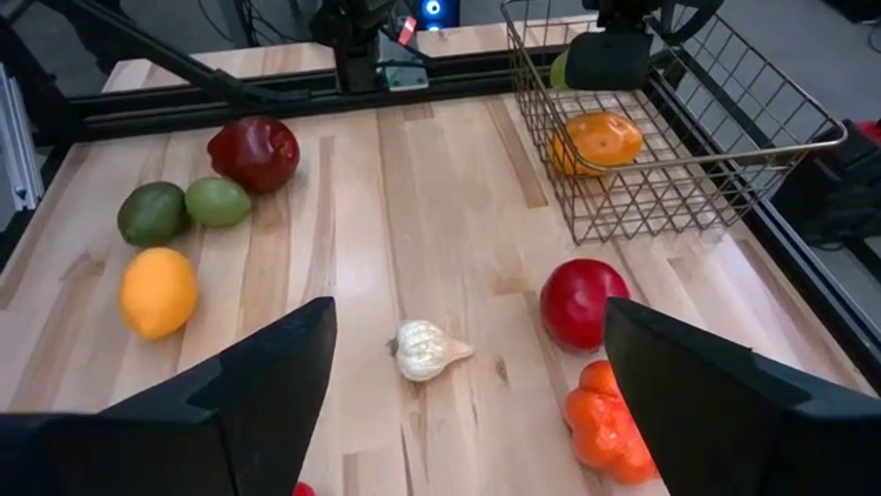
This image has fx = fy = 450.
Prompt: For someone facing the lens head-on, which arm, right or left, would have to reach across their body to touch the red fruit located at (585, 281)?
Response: right

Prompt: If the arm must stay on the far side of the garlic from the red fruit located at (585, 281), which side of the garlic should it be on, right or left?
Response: left

